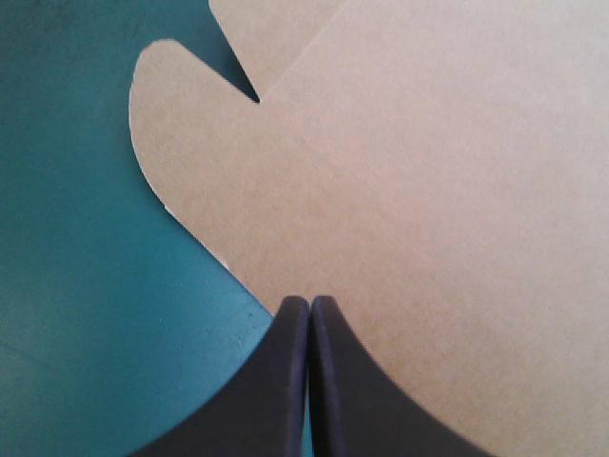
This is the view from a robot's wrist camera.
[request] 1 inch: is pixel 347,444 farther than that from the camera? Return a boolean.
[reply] true
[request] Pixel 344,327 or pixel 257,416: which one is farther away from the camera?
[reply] pixel 344,327
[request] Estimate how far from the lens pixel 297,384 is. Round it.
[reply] 3 inches
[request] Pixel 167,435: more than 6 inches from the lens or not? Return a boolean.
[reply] false
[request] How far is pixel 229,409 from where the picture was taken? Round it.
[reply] 3 inches
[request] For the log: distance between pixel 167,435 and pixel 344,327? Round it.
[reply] 2 inches
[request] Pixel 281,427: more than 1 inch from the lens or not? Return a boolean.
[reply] true
